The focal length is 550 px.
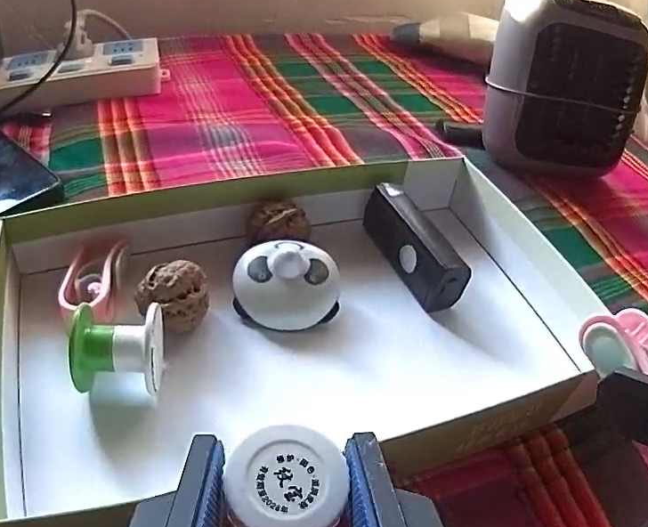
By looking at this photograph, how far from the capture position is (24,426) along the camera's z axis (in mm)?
173

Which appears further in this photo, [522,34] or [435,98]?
[435,98]

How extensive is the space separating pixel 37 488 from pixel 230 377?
85mm

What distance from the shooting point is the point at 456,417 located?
0.163m

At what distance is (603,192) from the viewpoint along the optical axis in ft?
1.218

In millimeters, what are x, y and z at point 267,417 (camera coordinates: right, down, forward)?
(-21, 57, 196)

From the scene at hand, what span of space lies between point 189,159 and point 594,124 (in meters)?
0.271

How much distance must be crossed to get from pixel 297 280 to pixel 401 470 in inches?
3.53

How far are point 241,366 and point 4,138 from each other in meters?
0.241

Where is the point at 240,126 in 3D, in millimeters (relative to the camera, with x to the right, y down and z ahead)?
(-56, -94, 364)

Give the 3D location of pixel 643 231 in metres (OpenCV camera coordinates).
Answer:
(0.227, -0.027, 0.342)

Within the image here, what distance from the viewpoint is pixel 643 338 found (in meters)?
0.145

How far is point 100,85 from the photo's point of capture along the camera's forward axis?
1.241 feet

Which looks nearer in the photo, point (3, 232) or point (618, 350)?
point (618, 350)

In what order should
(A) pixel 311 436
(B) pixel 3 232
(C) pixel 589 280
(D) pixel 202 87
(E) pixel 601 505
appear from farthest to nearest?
1. (D) pixel 202 87
2. (C) pixel 589 280
3. (B) pixel 3 232
4. (E) pixel 601 505
5. (A) pixel 311 436

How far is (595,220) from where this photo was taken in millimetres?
339

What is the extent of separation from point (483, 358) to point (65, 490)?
0.177m

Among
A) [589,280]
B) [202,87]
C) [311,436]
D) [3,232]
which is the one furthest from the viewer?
[202,87]

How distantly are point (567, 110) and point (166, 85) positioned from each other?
0.305m

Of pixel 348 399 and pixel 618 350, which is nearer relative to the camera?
pixel 618 350

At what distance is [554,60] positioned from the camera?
0.310 meters

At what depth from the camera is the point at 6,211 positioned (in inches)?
10.19

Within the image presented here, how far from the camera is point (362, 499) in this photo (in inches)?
3.64
